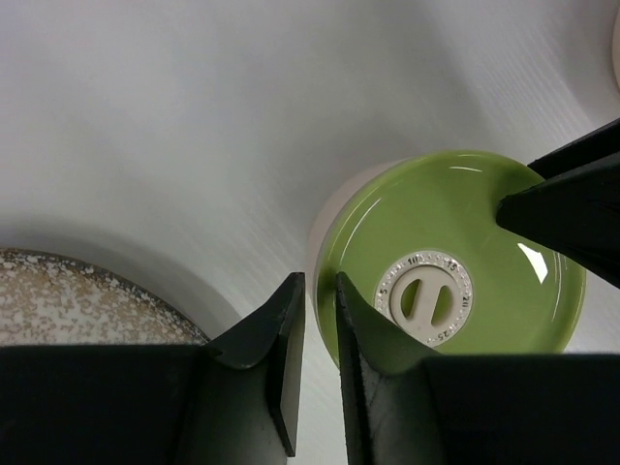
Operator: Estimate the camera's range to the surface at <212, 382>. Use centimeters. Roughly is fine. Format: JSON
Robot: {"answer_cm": 4}
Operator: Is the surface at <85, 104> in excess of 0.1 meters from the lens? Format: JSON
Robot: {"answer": true}
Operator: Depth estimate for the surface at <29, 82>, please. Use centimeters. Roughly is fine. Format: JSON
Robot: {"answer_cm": 19}
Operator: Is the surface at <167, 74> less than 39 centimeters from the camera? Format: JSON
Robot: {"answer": true}
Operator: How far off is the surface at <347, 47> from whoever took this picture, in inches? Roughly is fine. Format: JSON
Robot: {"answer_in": 8}
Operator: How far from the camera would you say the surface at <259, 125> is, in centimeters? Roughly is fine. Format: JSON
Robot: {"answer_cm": 20}
